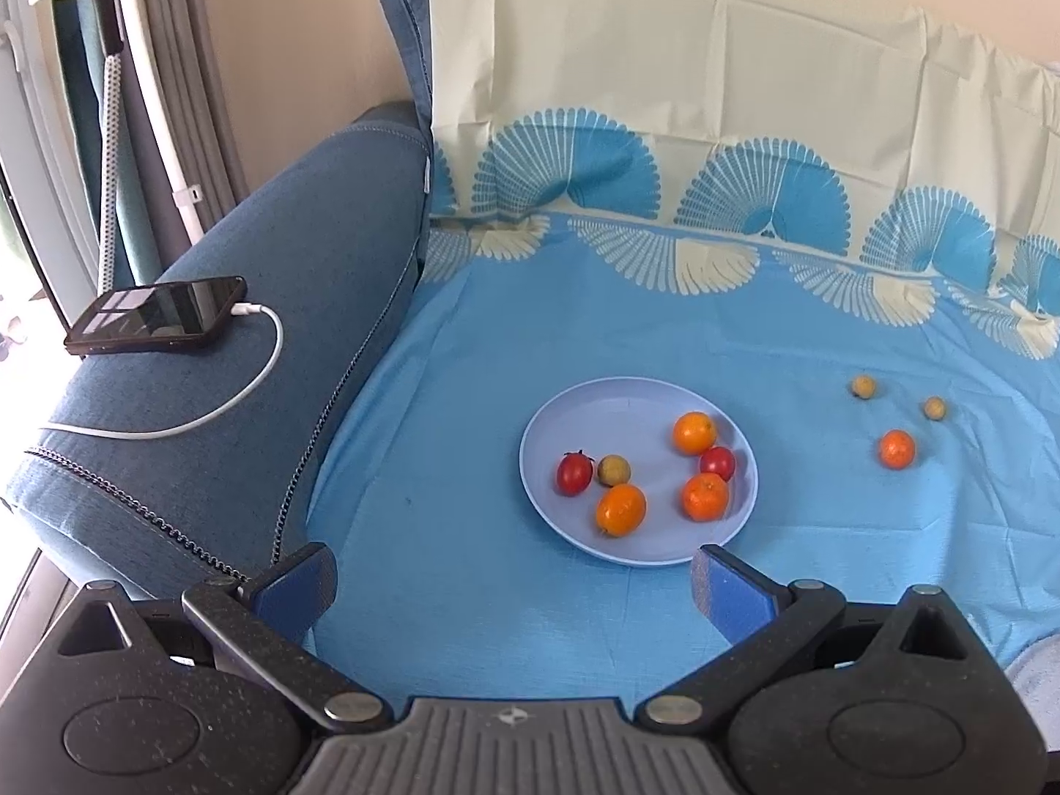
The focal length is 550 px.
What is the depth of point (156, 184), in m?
0.671
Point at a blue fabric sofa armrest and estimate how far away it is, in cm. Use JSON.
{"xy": [327, 243], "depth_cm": 47.8}
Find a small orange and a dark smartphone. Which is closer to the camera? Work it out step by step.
Small orange: pixel (620, 514), depth ≈ 38.9 cm
Dark smartphone: pixel (172, 316), depth ≈ 33.6 cm
Depths: 33.6 < 38.9
Closer to the camera: dark smartphone
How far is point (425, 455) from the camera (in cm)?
46.4
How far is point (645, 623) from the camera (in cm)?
35.4
